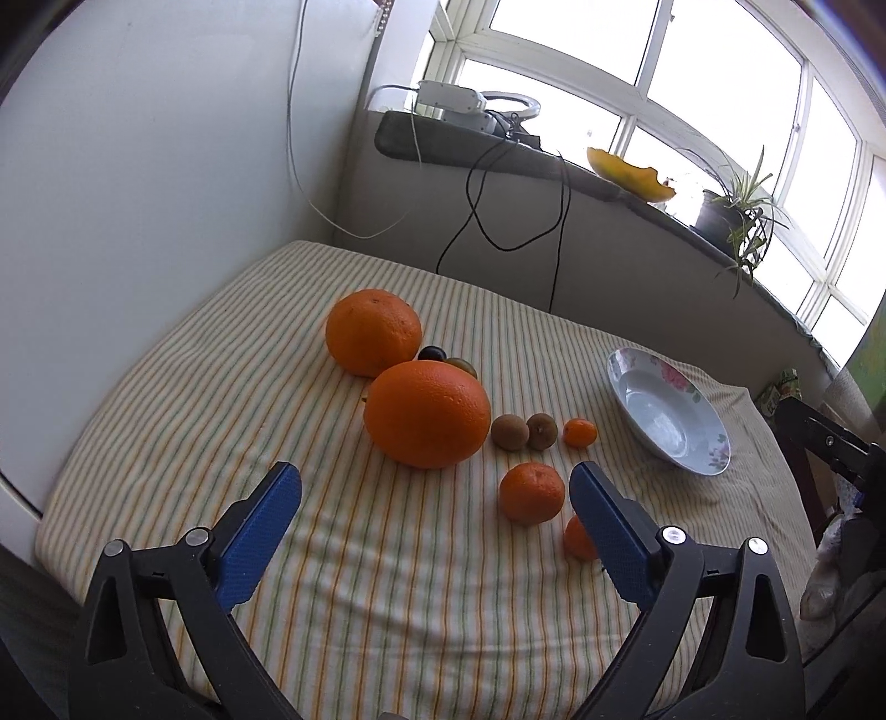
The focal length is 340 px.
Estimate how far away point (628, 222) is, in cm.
49.1
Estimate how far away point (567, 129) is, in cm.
99.5
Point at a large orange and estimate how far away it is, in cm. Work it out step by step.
Position in the image: (426, 414)
Edges: (366, 399), (488, 429)
Apparent size = √((488 − 366)² + (429 − 399)²) = 126 px
Physical size ≈ 7.2 cm
Distance from the camera = focal length × physical size / apparent size = 340 × 7.2 / 126 = 19.4 cm
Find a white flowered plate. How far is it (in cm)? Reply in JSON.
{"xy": [675, 421], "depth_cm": 30.9}
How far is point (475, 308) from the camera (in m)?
0.37
